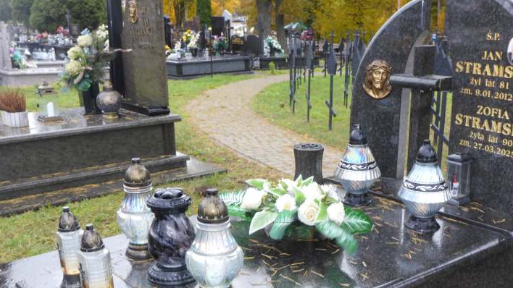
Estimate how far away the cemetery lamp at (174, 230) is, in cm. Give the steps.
Edges: (171, 187), (171, 286)
Real size ≈ 30.4 cm
Apparent size = 286 − 187 = 99 px
Focal length ≈ 600 px
Depth = focal length × real size / apparent size = 600 × 30.4 / 99 = 184.2 cm
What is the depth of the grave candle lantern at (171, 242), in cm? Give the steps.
Edges: (171, 187), (171, 286)
Real size ≈ 30.6 cm
Apparent size = 286 − 187 = 99 px
Depth = focal length × real size / apparent size = 600 × 30.6 / 99 = 185.5 cm
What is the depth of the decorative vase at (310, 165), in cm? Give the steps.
Edges: (318, 143), (318, 183)
Real size ≈ 17.8 cm
Apparent size = 183 − 143 = 40 px
Depth = focal length × real size / apparent size = 600 × 17.8 / 40 = 267.0 cm
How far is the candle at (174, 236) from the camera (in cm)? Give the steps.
Edges: (171, 187), (171, 286)
Real size ≈ 30.6 cm
Apparent size = 286 − 187 = 99 px
Depth = focal length × real size / apparent size = 600 × 30.6 / 99 = 185.5 cm
